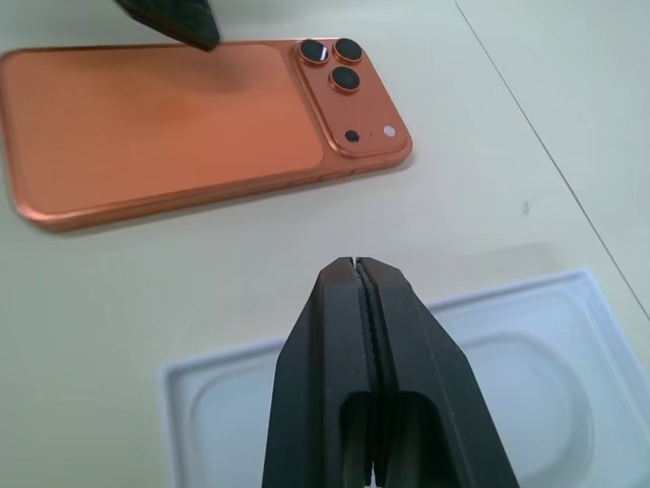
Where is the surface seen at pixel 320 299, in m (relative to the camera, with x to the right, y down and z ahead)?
(0.000, 0.010, 0.076)

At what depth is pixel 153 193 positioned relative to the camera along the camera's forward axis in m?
0.179

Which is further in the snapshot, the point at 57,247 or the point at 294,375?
the point at 57,247

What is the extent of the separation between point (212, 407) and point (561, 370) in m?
0.161

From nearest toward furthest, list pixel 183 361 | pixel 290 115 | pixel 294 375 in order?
pixel 294 375 < pixel 183 361 < pixel 290 115

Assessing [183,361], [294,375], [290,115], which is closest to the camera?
[294,375]

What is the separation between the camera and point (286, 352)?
0.232 ft

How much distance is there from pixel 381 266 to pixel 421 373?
0.030m

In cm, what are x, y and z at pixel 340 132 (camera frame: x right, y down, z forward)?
(1.1, -6.1, 22.0)

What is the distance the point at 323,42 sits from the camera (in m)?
0.246

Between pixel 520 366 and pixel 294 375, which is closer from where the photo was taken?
pixel 294 375

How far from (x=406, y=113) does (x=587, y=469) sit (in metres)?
0.204

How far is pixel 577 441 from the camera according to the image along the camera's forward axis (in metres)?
0.179

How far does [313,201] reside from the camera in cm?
20.5

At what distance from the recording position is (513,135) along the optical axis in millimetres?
267

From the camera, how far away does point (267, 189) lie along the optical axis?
20.0 cm

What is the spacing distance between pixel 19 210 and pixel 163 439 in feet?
0.356

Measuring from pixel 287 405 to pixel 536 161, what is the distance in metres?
0.261

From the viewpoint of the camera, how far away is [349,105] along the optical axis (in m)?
0.230

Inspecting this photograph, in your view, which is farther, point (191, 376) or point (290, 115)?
point (290, 115)

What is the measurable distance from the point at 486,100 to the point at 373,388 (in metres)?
0.270

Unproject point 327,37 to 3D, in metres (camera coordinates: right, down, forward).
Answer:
(0.005, -0.132, 0.255)

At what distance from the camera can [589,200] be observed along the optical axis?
0.840ft
